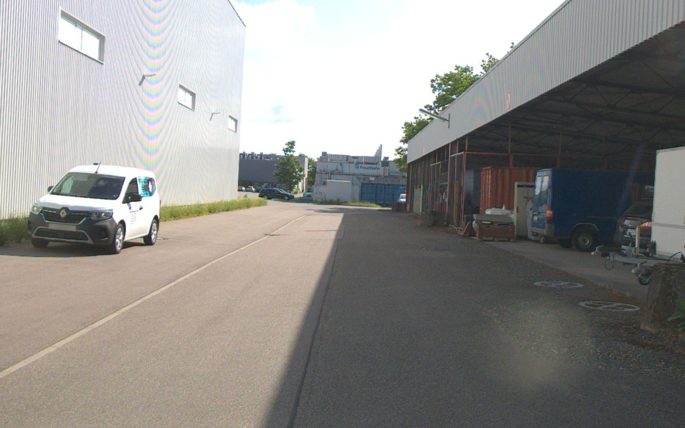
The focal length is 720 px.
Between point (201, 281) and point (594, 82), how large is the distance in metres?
16.0

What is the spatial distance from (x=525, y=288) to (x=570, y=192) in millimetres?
9563

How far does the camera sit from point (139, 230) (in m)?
16.8

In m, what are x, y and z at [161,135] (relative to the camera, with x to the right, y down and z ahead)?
(-9.11, -3.77, 36.34)

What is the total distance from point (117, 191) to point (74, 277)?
18.6ft

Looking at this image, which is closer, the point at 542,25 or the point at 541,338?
the point at 541,338

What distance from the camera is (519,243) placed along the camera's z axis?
924 inches

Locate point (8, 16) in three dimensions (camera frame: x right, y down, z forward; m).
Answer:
(-9.21, -5.19, 19.79)

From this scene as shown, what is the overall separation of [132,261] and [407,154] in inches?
1862

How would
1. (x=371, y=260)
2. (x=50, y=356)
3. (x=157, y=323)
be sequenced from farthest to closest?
1. (x=371, y=260)
2. (x=157, y=323)
3. (x=50, y=356)

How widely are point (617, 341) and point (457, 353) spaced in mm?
1908

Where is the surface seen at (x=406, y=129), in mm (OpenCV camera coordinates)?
(6173, -7871, 69965)

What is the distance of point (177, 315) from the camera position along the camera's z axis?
9.05 m

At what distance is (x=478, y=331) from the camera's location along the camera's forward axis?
8.19 m

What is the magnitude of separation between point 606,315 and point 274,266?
24.2ft

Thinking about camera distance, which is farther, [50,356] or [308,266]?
[308,266]

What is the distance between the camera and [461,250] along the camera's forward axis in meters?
19.8

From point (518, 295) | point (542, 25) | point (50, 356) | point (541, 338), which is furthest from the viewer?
point (542, 25)

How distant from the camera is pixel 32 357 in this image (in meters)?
6.82

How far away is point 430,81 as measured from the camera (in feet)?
236

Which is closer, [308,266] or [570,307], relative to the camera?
[570,307]

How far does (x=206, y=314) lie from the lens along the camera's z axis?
9.14 meters

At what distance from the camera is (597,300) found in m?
10.7
